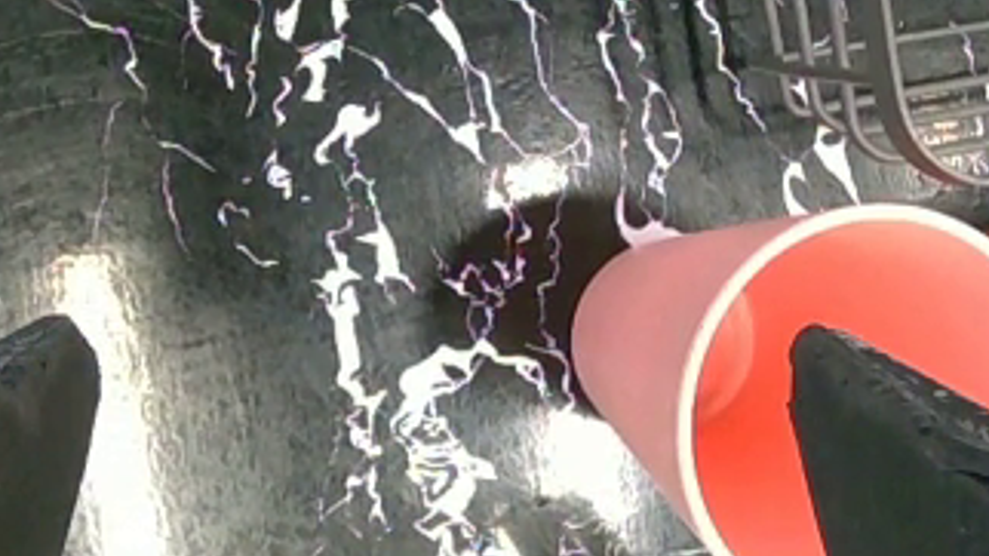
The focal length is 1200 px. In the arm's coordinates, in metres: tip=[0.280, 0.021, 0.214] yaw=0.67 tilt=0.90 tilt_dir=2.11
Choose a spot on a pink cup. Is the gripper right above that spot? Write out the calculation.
Pink cup: pixel (686, 327)
Going straight down, the gripper lands at: (333, 272)
Error right in the image ~ 0.065 m
Error up in the image ~ -0.005 m
Image right, in the arm's axes = (cos(yaw), sin(yaw)) = (cos(0.67), sin(0.67)) = (0.784, 0.621)
Image up, in the arm's axes = (-sin(yaw), cos(yaw)) = (-0.621, 0.784)
Move = error right * image right + error up * image up = 0.065 * (0.784, 0.621) + (-0.005) * (-0.621, 0.784) = (0.054, 0.036) m
Goal = tip + move = (0.280, 0.021) + (0.054, 0.036) = (0.334, 0.057) m
Distance to move = sqrt(0.054**2 + 0.036**2) = 0.065 m
Lined up (within 0.02 m)? 0.065 >= 0.02, so no
